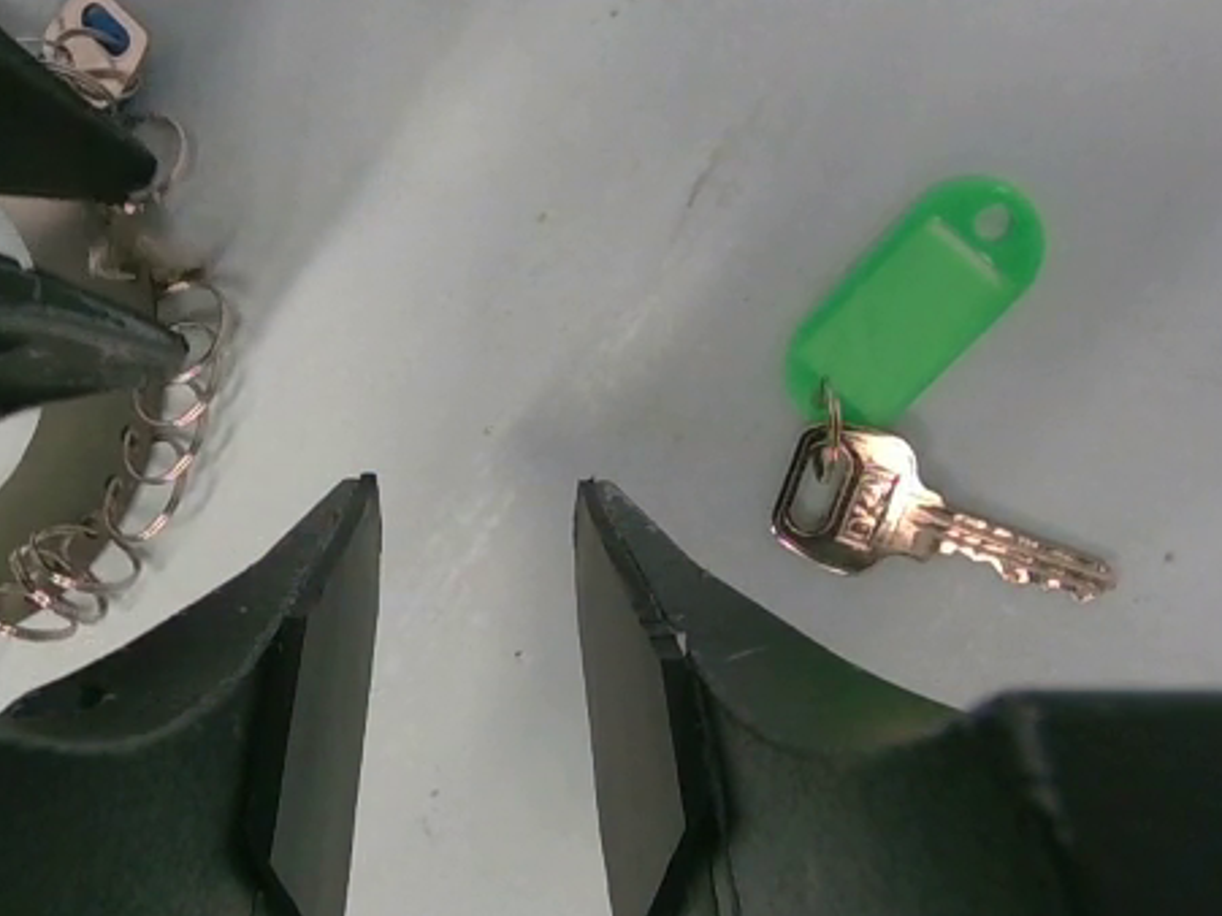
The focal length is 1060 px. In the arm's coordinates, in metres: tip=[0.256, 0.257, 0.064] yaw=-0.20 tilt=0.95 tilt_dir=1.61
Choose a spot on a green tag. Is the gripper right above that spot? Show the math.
Green tag: at (963, 256)
Spot straight below the gripper: (561, 479)
Error right in the image ≈ 0.069 m
Error up in the image ≈ 0.037 m
Image right, in the arm's axes = (cos(yaw), sin(yaw)) = (cos(-0.20), sin(-0.20)) = (0.980, -0.199)
Image up, in the arm's axes = (-sin(yaw), cos(yaw)) = (0.199, 0.980)
Move = error right × image right + error up × image up = 0.069 × (0.980, -0.199) + 0.037 × (0.199, 0.980) = (0.075, 0.023) m
Target = tip + move = (0.256, 0.257) + (0.075, 0.023) = (0.331, 0.280) m
Length of the move = √(0.075² + 0.023²) = 0.078 m
Lined up (within 0.02 m)? 0.078 ≥ 0.02, so no
